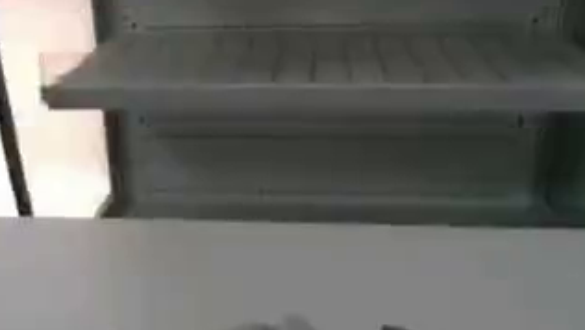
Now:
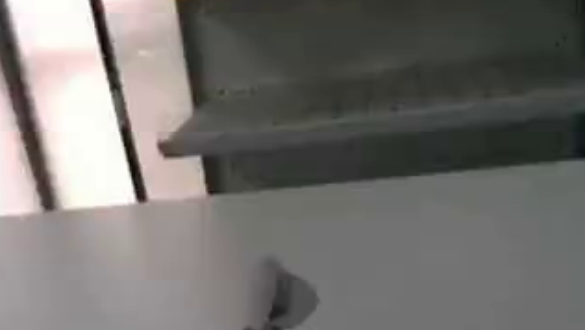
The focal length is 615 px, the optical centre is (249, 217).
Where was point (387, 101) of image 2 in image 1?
[340, 65]
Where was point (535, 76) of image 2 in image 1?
[515, 57]
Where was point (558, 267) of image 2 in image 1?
out of view
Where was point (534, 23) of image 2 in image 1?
out of view
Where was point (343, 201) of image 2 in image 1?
[311, 270]
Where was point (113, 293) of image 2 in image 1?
out of view
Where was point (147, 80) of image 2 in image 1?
out of view
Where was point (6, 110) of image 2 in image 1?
out of view
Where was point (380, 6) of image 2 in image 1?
out of view
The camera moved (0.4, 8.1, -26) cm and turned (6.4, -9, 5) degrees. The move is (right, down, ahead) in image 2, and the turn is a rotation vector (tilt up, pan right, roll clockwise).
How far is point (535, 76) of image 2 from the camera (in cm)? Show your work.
In image 1: (515, 57)
Lens distortion: small
Without the rotation = (515, 57) rotated by (-6.4, 9, -5) degrees = (617, 90)
Parallax in x = 617 - 535 = 82 px
Pixels from centre = 617 - 249 = 368 px
Depth = (focal length * move right - pixels from centre * move ahead) / parallax = (615 * 0.4 - 368 * (-26)) / 82 = (246 - (-9568)) / 82 = 9814 / 82 = 119.7 cm
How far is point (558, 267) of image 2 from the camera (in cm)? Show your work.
In image 1: out of view, so can't triangulate
Depth by eye ~ 42.0 cm
